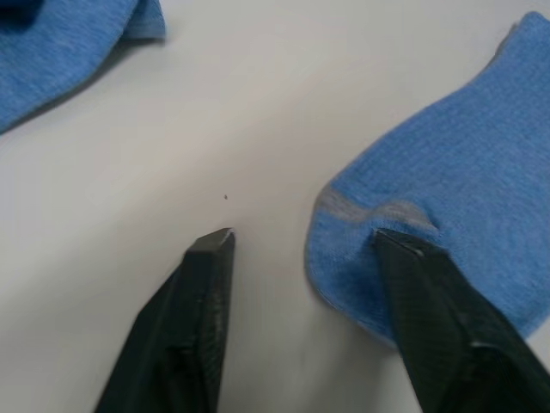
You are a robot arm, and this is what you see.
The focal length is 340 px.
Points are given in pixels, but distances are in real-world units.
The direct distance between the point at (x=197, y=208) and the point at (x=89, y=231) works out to three centimetres.
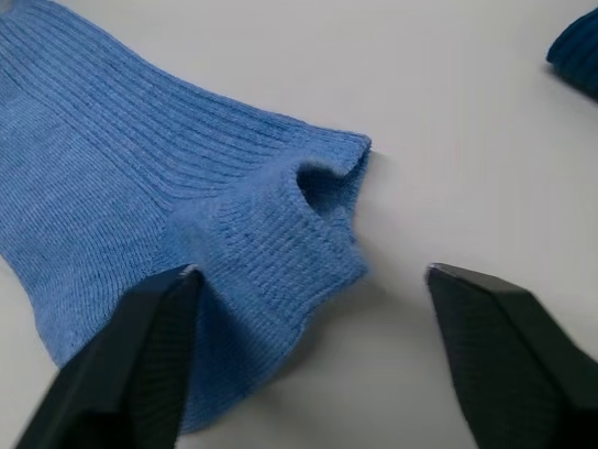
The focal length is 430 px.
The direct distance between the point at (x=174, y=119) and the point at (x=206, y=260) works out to six centimetres.
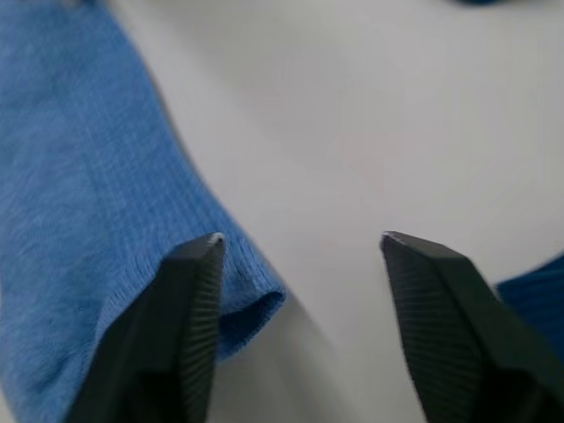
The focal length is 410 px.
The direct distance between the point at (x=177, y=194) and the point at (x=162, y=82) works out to five centimetres.
